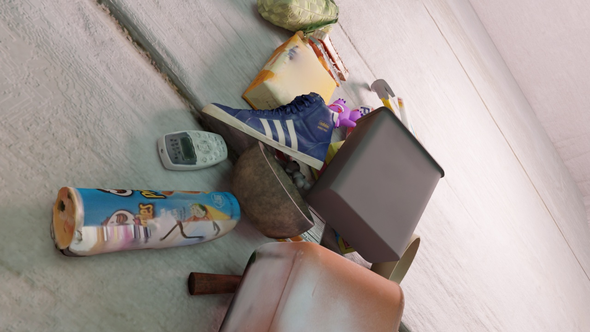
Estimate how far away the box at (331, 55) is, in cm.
95.8
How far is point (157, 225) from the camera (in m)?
0.509
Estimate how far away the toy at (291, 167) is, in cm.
78.4
